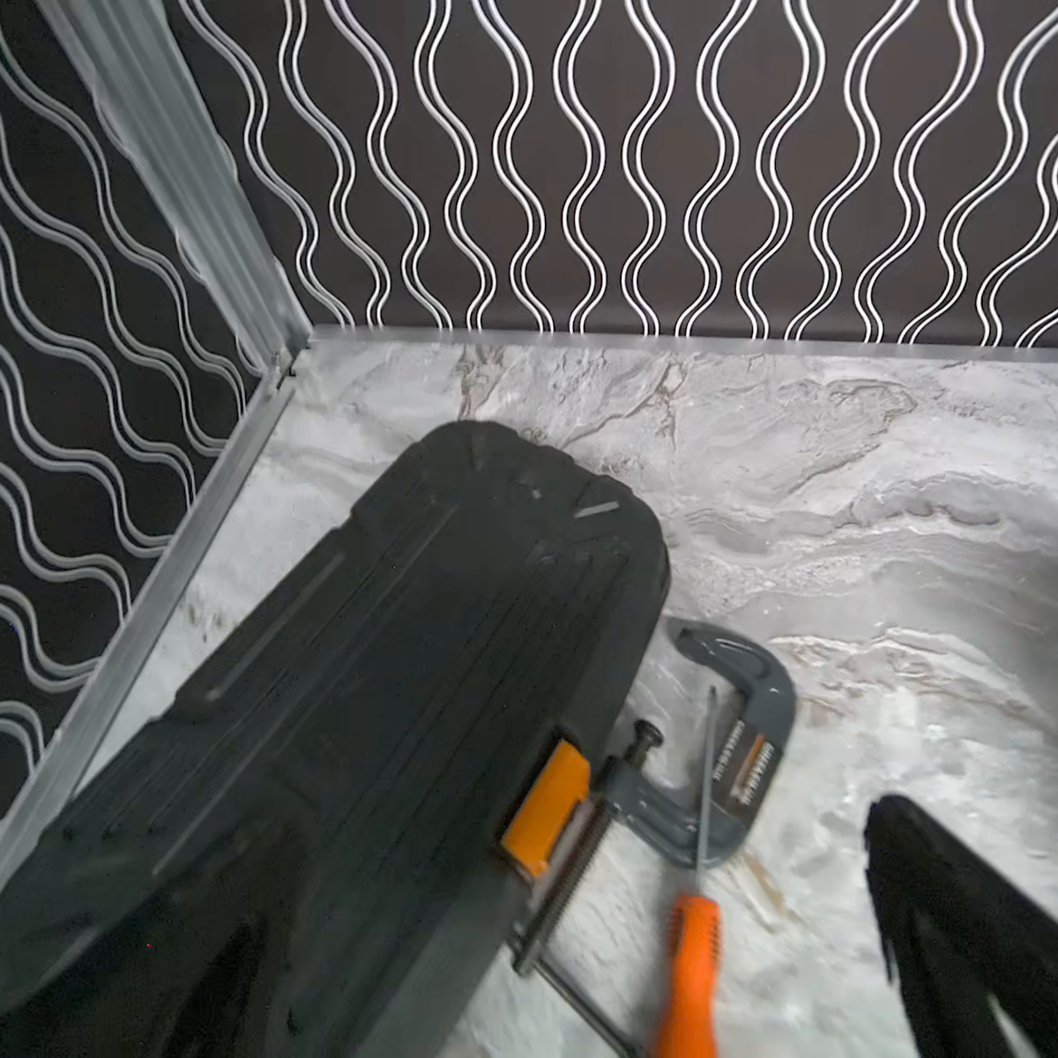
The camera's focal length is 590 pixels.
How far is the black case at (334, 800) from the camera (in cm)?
20.7
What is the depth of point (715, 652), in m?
0.28
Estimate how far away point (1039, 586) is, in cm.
29.9
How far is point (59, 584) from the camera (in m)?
0.32
